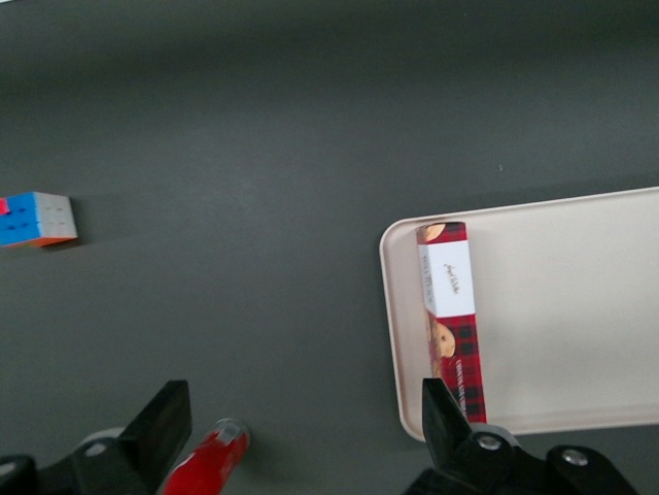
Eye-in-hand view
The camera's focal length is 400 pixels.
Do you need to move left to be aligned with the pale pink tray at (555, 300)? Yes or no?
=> No.
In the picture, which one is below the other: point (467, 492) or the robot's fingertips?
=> Point (467, 492).
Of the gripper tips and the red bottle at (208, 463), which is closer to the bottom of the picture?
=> The red bottle at (208, 463).
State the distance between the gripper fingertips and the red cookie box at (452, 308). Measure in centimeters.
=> Approximately 24.3 cm.
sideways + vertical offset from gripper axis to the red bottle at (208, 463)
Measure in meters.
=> 0.119 m left; 0.212 m down.
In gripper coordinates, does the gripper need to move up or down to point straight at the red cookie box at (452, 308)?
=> Down.
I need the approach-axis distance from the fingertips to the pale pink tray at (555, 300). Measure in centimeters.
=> Approximately 28.3 cm.
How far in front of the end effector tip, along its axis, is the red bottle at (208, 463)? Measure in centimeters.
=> Approximately 22.8 cm.
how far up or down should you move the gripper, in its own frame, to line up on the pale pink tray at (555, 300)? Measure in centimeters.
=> 5.0 cm down.
